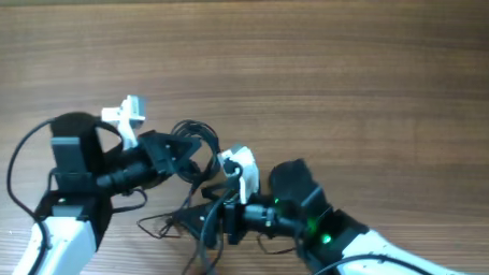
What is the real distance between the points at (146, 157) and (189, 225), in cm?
11.4
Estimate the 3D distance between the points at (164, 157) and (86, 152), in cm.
12.6
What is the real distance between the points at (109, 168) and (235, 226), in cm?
19.2
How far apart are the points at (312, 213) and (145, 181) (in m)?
0.253
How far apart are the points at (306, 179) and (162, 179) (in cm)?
23.6
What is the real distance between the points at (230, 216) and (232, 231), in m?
0.023
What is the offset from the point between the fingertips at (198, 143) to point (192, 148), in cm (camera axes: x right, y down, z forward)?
-0.7, 1.0, -1.4
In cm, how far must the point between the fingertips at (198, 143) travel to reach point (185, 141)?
2.6
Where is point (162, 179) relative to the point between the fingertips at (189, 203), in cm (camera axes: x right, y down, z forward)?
-3.7, -3.6, -2.5
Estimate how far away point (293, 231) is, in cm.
66.8
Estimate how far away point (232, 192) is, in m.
0.700
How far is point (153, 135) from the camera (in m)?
0.693
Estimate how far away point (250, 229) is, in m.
0.699
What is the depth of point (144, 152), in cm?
69.5
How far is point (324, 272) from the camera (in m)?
0.621
